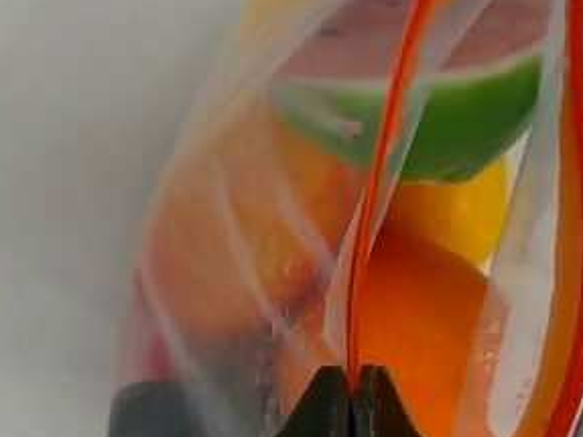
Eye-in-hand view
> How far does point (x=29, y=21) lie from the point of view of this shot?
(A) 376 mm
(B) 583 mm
A
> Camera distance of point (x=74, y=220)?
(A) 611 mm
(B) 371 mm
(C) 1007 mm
B
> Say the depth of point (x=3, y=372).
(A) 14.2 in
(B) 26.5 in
A
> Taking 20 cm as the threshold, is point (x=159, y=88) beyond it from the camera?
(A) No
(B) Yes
B
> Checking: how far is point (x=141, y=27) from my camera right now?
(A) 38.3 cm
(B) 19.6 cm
A
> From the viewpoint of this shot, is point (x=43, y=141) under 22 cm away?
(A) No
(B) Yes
A
